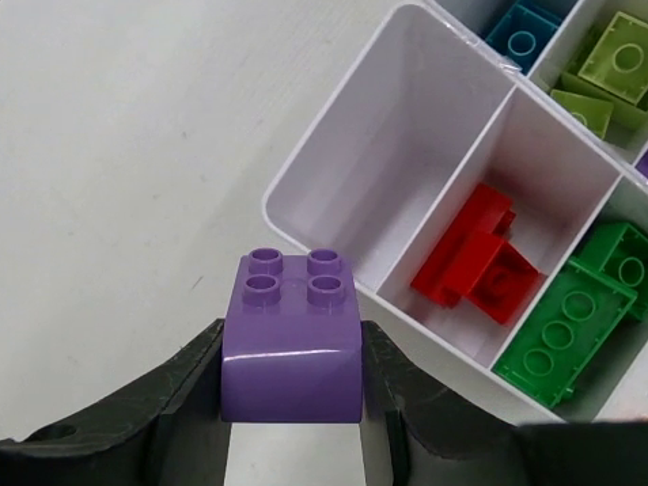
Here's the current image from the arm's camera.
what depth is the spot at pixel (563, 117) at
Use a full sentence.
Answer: The z-distance from the camera to the spot at pixel (563, 117) is 200 millimetres.
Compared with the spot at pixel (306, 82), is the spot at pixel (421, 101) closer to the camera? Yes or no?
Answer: yes
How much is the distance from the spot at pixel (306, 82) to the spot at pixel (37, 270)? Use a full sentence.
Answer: From the spot at pixel (306, 82) to the spot at pixel (37, 270) it is 219 millimetres.
